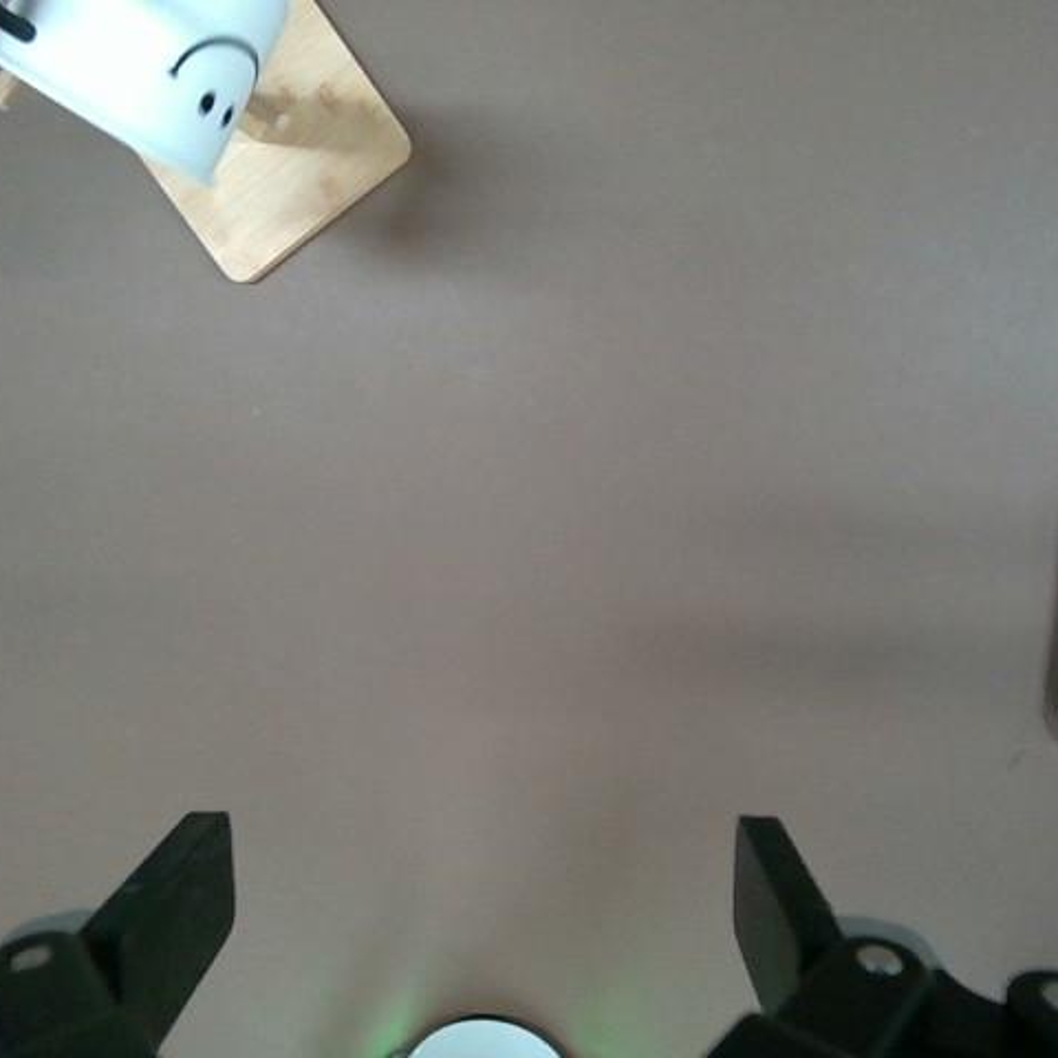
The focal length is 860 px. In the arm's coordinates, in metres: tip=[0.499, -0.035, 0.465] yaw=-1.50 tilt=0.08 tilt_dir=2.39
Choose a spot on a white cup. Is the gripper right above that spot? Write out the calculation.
White cup: pixel (157, 71)
Going straight down, the gripper lands at: (563, 531)
Offset right in the picture ≈ -0.140 m
Offset up in the picture ≈ 0.216 m
Picture right, in the arm's axes = (cos(yaw), sin(yaw)) = (cos(-1.50), sin(-1.50)) = (0.071, -0.997)
Picture up, in the arm's axes = (-sin(yaw), cos(yaw)) = (0.997, 0.071)
Move = offset right × picture right + offset up × picture up = -0.140 × (0.071, -0.997) + 0.216 × (0.997, 0.071) = (0.205, 0.155) m
New position = tip + move = (0.499, -0.035) + (0.205, 0.155) = (0.704, 0.120) m
Length of the move = √(0.205² + 0.155²) = 0.257 m
Lined up (within 0.02 m)? 0.257 ≥ 0.02, so no
